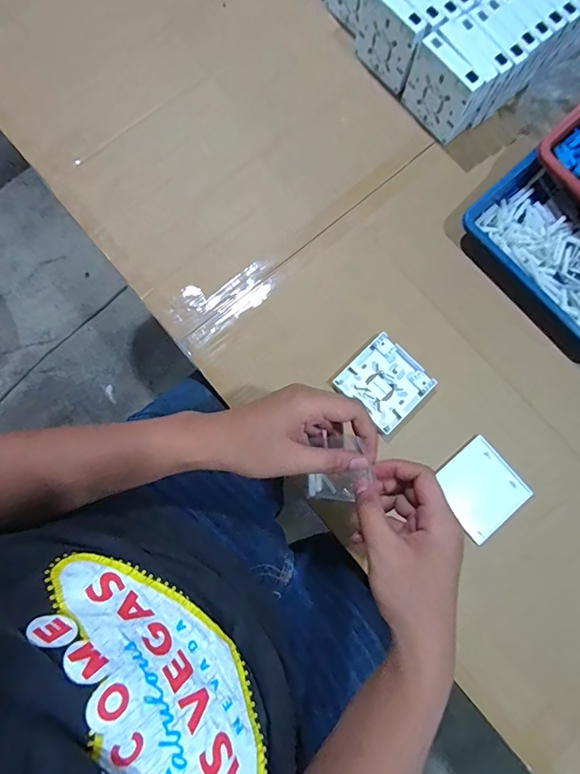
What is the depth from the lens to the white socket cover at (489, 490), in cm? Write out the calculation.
Opposite edges: (449, 459), (506, 521)
Real size across the line of sight ≈ 9.4 cm
Apparent size = √((506 - 449)² + (521 - 459)²) = 84 px
Focal length ≈ 430 px
Distance = focal length × real size / apparent size = 430 × 9.4 / 84 = 48.1 cm
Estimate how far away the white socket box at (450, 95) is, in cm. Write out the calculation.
Opposite edges: (415, 55), (472, 115)
Real size across the line of sight ≈ 10.2 cm
Apparent size = √((472 - 415)² + (115 - 55)²) = 83 px
Distance = focal length × real size / apparent size = 430 × 10.2 / 83 = 52.8 cm
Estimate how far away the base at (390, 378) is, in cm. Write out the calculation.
Opposite edges: (355, 355), (413, 411)
Real size across the line of sight ≈ 9.4 cm
Apparent size = √((413 - 355)² + (411 - 355)²) = 81 px
Distance = focal length × real size / apparent size = 430 × 9.4 / 81 = 49.9 cm
